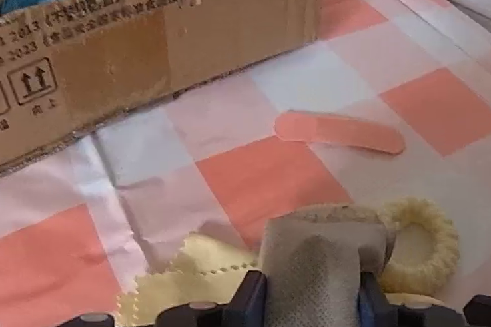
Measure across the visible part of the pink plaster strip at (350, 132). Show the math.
Physical size ≈ 6.9 cm
Edges: (275, 123), (404, 140)
Apparent size = sqrt((404 - 275)^2 + (140 - 123)^2) = 130 px
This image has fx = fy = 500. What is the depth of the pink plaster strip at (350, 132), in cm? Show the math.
Depth = focal length * physical size / apparent size = 500 * 6.9 / 130 = 26.5 cm
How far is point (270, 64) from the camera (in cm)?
29.1
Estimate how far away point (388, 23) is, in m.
0.33
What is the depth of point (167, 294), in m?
0.18
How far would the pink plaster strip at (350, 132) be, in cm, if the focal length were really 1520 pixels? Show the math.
Depth = focal length * physical size / apparent size = 1520 * 6.9 / 130 = 80.7 cm
